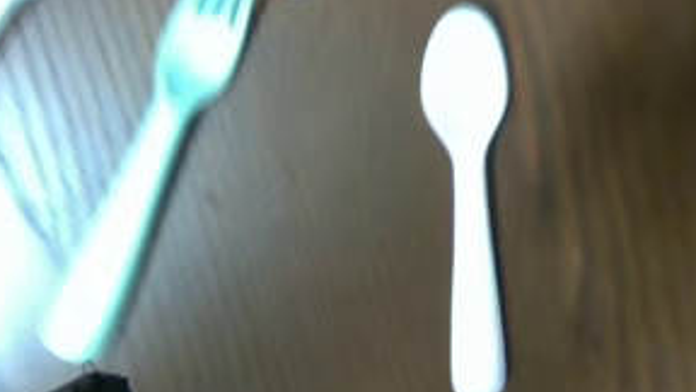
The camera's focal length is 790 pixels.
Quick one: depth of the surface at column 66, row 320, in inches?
12.5
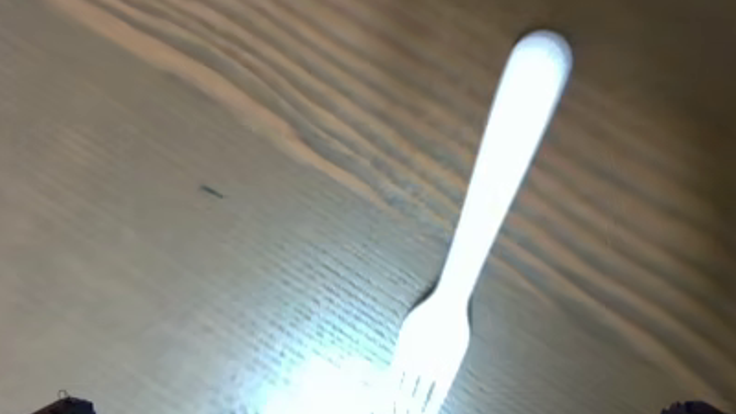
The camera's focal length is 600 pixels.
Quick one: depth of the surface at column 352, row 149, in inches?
9.3
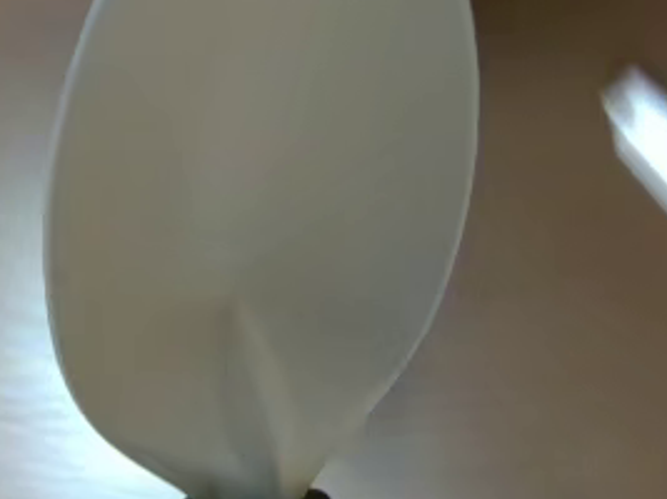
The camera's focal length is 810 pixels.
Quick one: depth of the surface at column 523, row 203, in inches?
6.4
